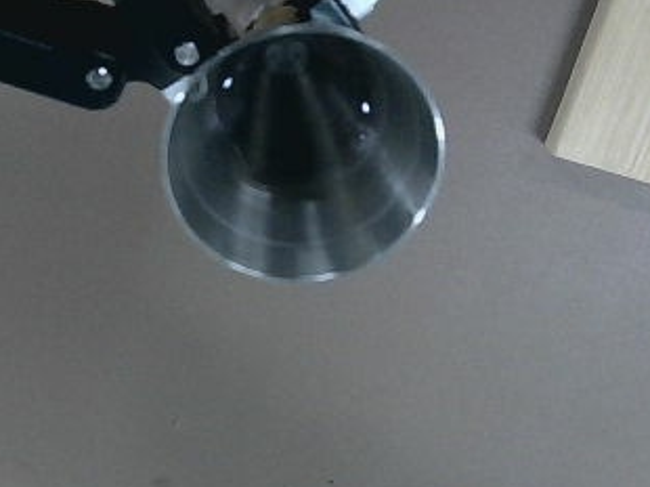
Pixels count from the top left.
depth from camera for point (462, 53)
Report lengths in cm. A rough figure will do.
Around 48 cm.

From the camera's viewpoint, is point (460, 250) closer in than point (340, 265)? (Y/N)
N

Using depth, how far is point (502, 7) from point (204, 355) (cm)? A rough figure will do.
It's about 24 cm.

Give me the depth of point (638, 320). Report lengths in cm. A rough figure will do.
53 cm or so.

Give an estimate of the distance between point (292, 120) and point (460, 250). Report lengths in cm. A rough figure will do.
About 31 cm, straight-line.

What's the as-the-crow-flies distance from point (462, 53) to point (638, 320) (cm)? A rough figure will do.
Approximately 18 cm.

